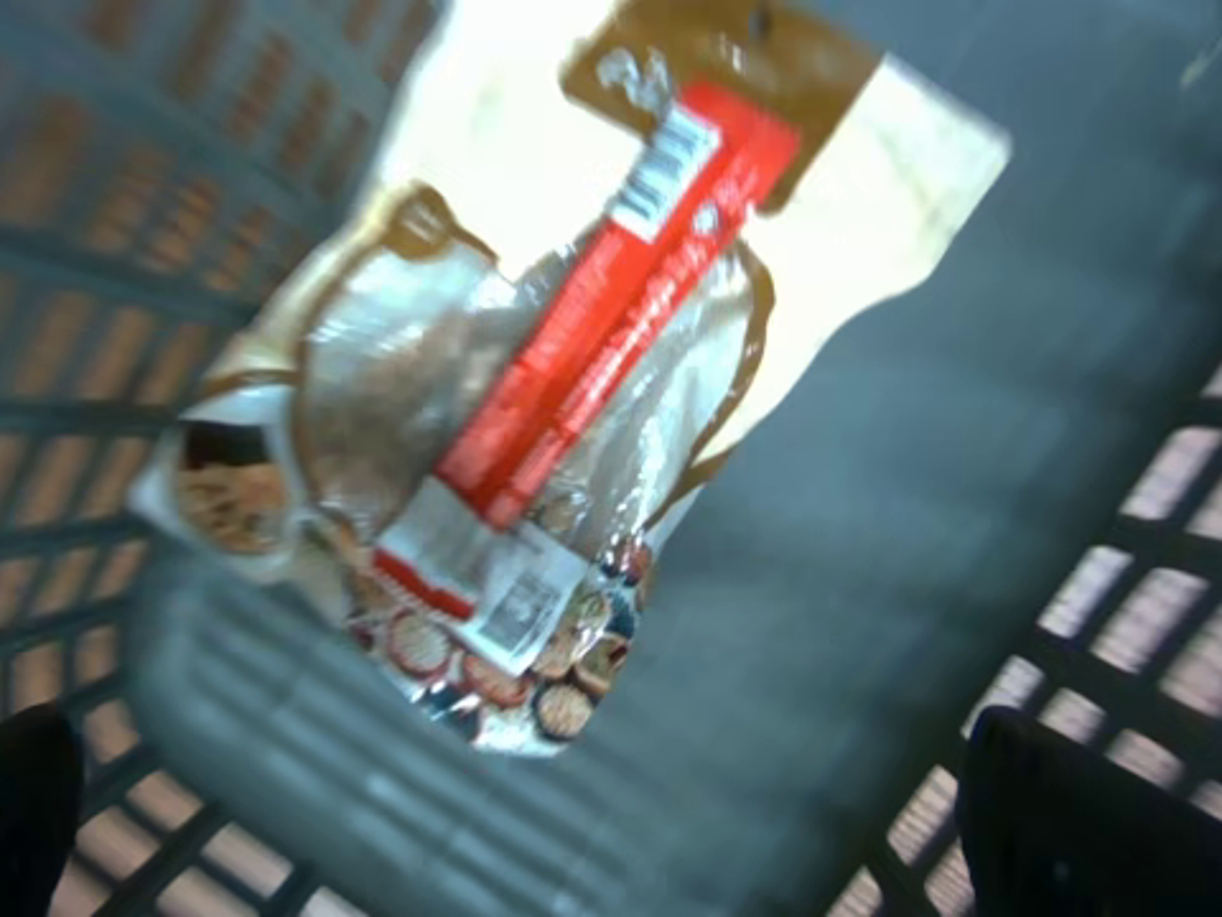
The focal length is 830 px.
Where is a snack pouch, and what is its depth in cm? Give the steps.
Location: (449, 444)
Edges: (377, 187), (735, 440)
Size in pixels = √((735 - 377)² + (440 - 187)²) = 438 px
Real size ≈ 12.8 cm
Distance = focal length · real size / size in pixels = 830 · 12.8 / 438 = 24.3 cm
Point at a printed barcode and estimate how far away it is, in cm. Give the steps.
Location: (683, 143)
Edges: (630, 228), (699, 119)
Size in pixels = √((699 - 630)² + (228 - 119)²) = 129 px
Real size ≈ 3.5 cm
Distance = focal length · real size / size in pixels = 830 · 3.5 / 129 = 22.5 cm
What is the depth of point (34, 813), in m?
0.083
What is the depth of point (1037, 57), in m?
0.226
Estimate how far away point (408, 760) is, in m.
0.265
